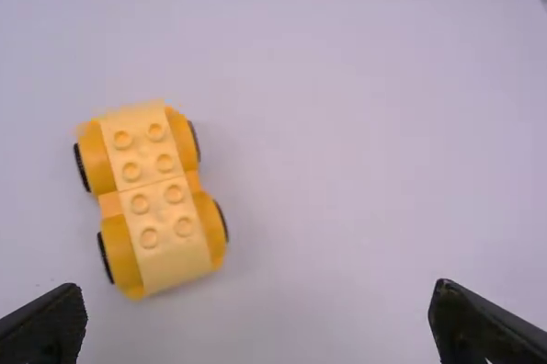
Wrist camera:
finger-to-yellow car gap - 85 mm.
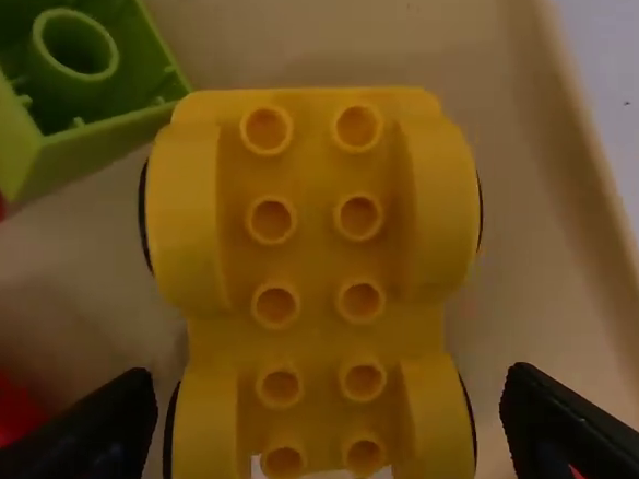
finger-to-upturned green block seen at 91,154 gap - 70 mm.
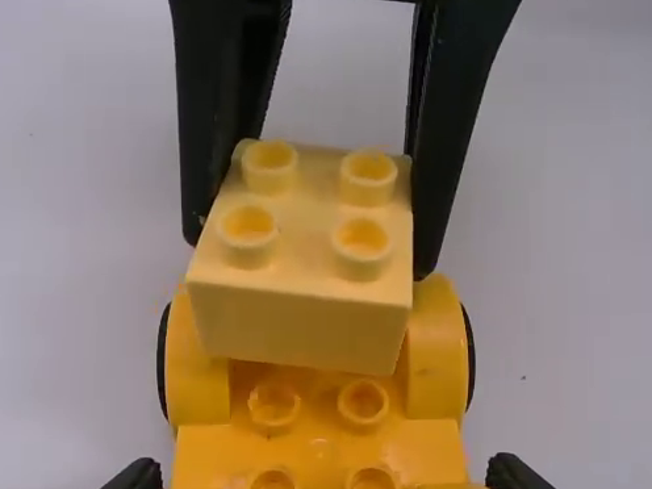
finger-to-pale yellow two-by-two block gap - 45 mm.
